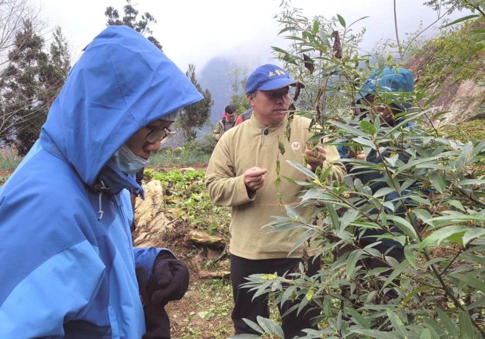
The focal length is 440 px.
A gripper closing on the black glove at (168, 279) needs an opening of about 0.099 m.
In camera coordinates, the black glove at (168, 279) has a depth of 1.122 m.
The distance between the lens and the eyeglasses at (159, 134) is 1.028 m.
